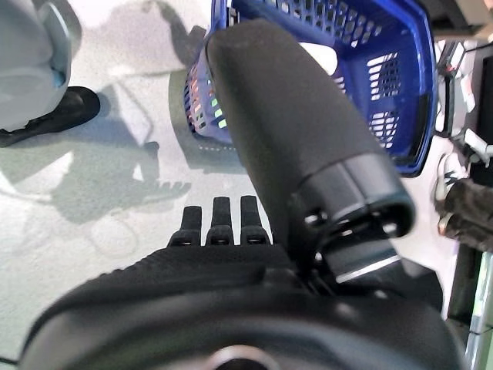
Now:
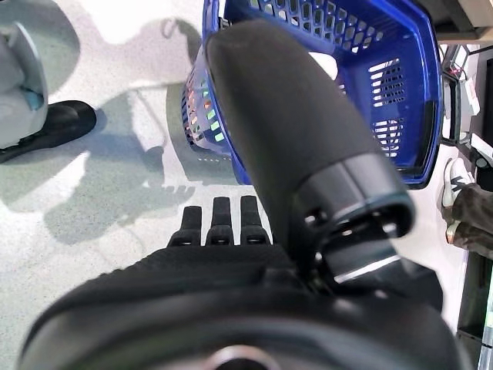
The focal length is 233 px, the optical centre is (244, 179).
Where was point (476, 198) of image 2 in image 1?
[468, 192]
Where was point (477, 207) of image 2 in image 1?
[469, 201]
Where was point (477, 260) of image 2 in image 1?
[467, 252]
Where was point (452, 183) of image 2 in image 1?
[445, 177]
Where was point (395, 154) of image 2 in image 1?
[390, 145]
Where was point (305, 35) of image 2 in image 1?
[306, 27]
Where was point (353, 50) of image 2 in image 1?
[353, 44]
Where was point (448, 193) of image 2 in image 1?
[441, 187]
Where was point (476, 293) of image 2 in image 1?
[465, 283]
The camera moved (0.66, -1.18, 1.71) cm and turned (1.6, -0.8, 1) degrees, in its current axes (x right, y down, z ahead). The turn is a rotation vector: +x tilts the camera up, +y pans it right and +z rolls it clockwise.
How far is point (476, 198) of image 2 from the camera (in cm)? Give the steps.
Match in image 1: (468, 192)
Lens distortion: small
Without the rotation = (468, 192) rotated by (-1.6, 0.8, -1) degrees = (475, 195)
Disparity in y = 195 − 198 = -3 px, too small to triangulate
Depth ≈ 104.2 cm
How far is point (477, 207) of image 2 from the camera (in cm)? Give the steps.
Match in image 1: (469, 201)
Lens distortion: small
Without the rotation = (469, 201) rotated by (-1.6, 0.8, -1) degrees = (476, 204)
Disparity in y = 204 − 207 = -3 px, too small to triangulate
Depth ≈ 103.1 cm
